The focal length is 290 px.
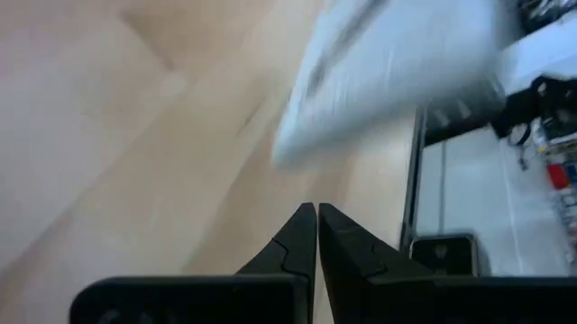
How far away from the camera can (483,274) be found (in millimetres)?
172

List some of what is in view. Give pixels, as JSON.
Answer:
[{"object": "packet", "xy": [388, 72]}]

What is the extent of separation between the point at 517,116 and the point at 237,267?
1.996 feet

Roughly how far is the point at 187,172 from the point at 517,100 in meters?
0.617

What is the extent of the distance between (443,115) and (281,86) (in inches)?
18.68

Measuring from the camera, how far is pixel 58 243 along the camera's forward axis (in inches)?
3.76

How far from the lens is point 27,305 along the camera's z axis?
0.087 m

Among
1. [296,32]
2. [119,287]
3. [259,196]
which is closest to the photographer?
[119,287]

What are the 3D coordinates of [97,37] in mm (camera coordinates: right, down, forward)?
(-85, -56, 127)

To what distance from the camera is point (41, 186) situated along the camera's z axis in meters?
0.098

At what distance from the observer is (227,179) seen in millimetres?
145

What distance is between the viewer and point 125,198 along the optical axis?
0.113 m

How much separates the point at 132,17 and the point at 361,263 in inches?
6.00

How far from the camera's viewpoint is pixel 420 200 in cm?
27.1

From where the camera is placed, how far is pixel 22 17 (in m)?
0.111

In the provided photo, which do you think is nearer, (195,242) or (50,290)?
(50,290)

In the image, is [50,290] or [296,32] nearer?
[50,290]

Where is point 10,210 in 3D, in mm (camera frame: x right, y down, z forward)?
(-88, 14, 91)
